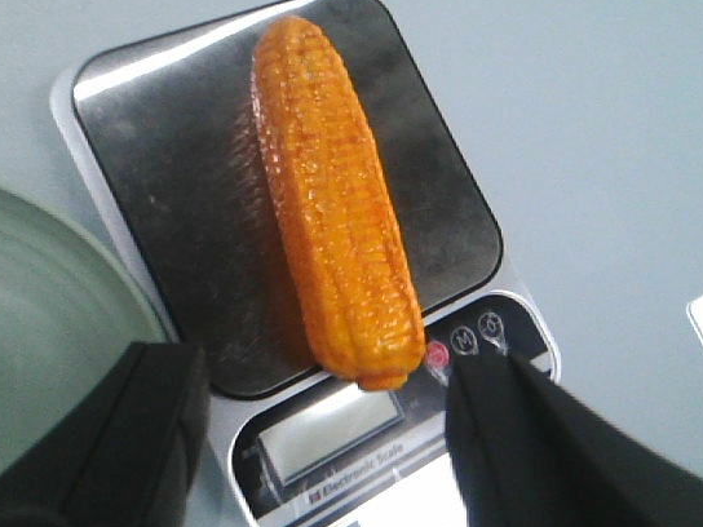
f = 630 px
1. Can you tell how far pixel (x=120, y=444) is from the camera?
3.4 inches
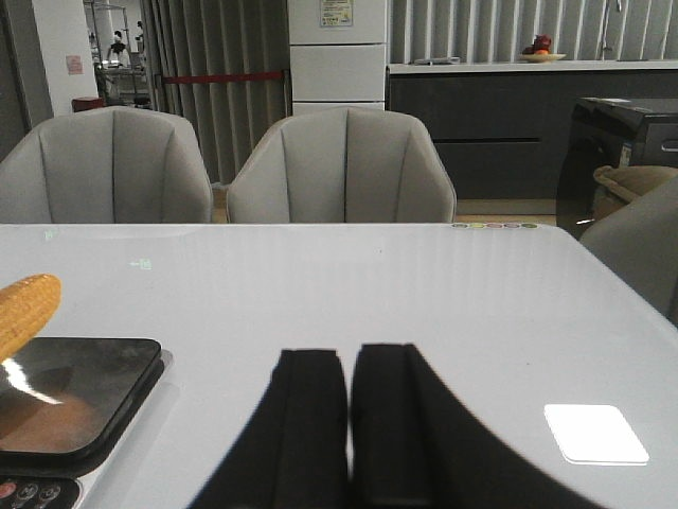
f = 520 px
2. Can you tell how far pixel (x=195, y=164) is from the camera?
43.5 inches
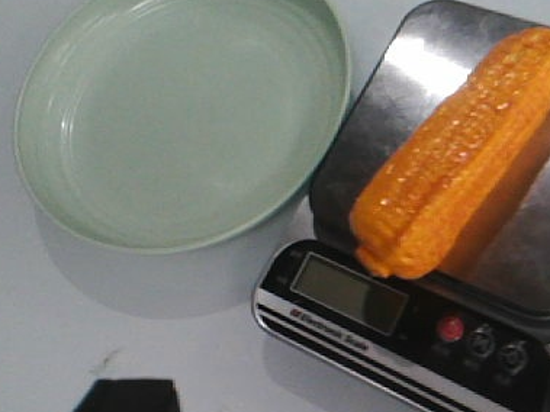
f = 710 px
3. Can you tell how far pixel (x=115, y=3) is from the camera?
18.1 inches
